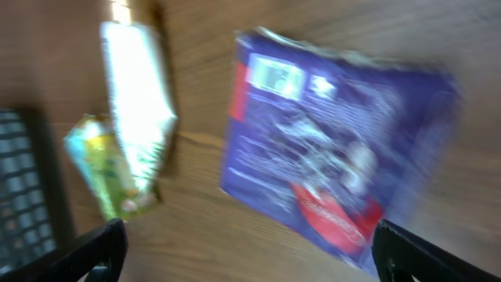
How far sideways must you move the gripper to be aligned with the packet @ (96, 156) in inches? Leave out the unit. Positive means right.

-7.1

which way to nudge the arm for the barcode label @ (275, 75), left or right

right

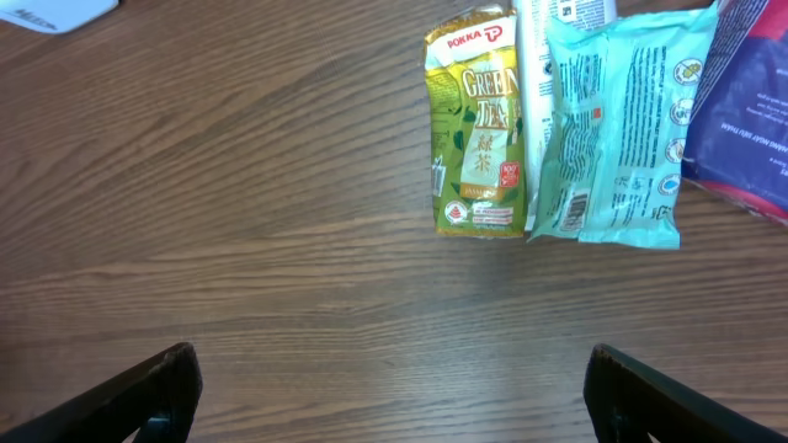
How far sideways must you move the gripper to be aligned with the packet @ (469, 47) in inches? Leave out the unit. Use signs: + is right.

1.6

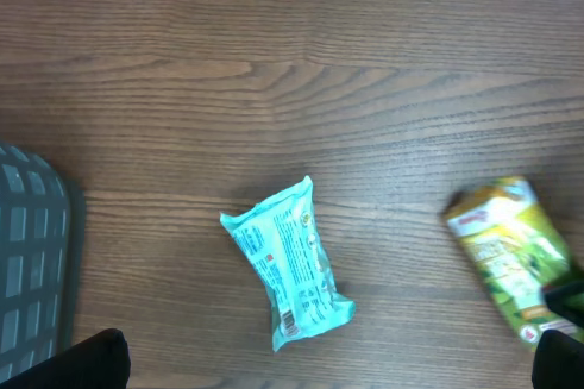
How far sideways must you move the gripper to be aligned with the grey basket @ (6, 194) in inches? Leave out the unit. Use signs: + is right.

-7.8

